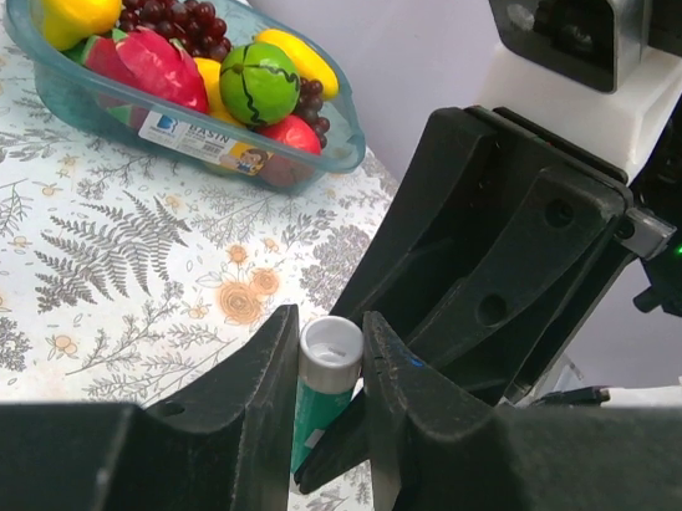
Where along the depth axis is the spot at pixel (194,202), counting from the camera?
about 49.3 centimetres
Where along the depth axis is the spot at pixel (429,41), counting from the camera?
about 69.1 centimetres
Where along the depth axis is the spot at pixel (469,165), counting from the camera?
about 15.2 centimetres
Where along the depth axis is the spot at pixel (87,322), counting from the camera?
about 36.5 centimetres
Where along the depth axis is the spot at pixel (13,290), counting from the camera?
about 34.7 centimetres
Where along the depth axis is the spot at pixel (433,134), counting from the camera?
about 15.7 centimetres
